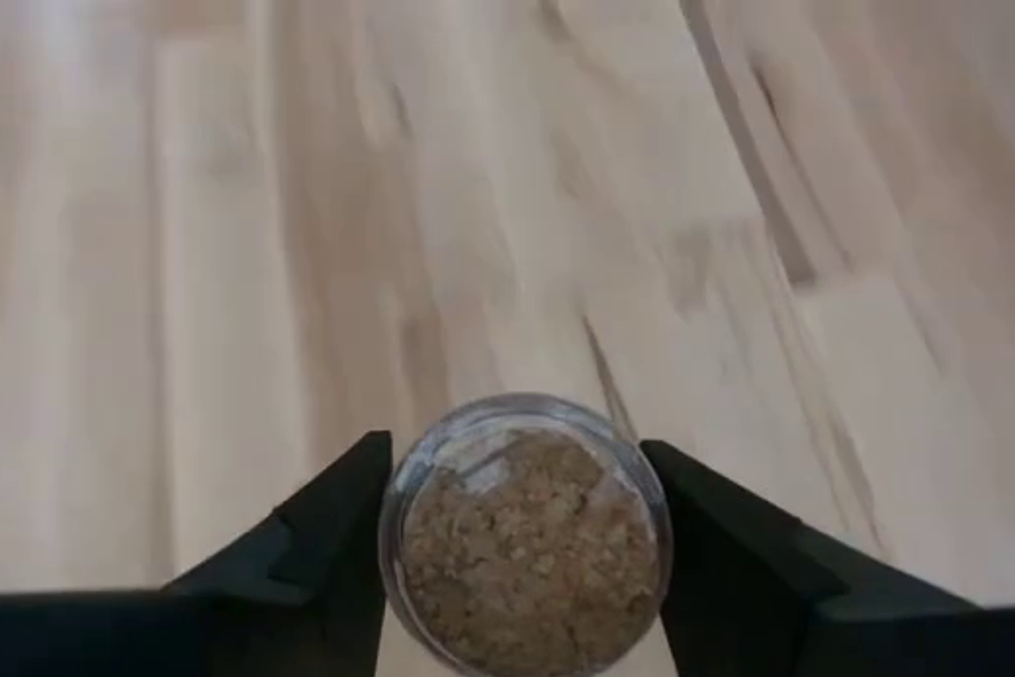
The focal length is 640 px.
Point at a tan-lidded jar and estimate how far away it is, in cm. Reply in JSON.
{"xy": [470, 468], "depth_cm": 7.7}
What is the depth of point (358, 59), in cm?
26.8
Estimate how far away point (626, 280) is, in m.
0.223
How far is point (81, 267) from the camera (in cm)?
25.4
